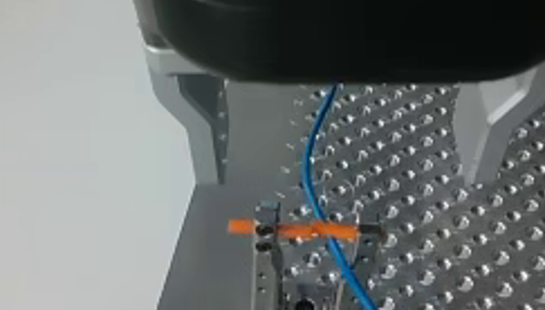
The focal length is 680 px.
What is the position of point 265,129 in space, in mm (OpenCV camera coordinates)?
(-4, -16, 425)

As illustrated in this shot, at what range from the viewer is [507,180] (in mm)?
403

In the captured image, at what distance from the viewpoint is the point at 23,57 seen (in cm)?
137.6

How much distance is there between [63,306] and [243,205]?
65.7 centimetres

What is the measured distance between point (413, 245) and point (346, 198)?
0.155ft

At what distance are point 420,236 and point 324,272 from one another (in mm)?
59

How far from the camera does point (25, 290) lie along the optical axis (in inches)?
38.46

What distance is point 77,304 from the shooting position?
0.961m

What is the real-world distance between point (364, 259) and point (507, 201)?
24.0cm

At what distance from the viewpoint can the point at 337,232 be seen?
0.175 m

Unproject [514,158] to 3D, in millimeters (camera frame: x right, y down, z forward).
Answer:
(149, 2, 416)

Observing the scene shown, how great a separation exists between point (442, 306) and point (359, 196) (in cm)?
7.9

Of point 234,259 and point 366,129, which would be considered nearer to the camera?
point 234,259

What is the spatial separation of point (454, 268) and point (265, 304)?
190 millimetres

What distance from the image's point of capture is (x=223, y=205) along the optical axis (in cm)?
38.4

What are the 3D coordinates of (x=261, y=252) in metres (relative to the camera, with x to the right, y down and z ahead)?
(-0.003, 0.025, 0.179)

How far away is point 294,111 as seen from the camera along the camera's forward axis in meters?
0.438

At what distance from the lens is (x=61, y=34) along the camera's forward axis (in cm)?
143.0

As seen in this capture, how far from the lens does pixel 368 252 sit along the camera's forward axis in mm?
178
